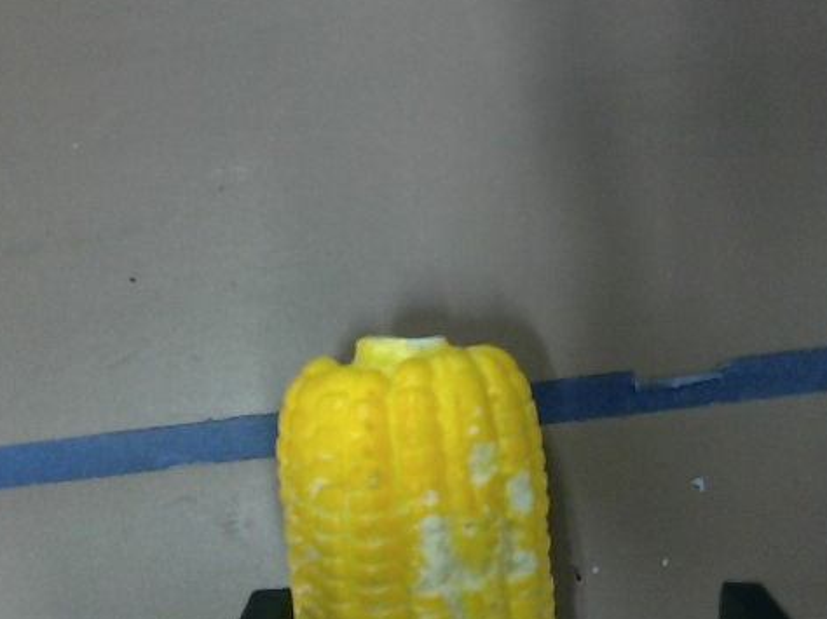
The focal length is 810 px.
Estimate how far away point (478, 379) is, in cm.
14.5
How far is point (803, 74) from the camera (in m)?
0.178
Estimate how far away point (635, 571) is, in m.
0.183
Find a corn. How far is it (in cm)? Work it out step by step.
Location: (412, 487)
Edge pixels: (289, 553), (546, 532)
Size in the image = sqrt((546 - 289)^2 + (553 - 532)^2) = 258 px
Physical size ≈ 4.8 cm
Distance from the camera = focal length * physical size / size in the image = 810 * 4.8 / 258 = 15.1 cm
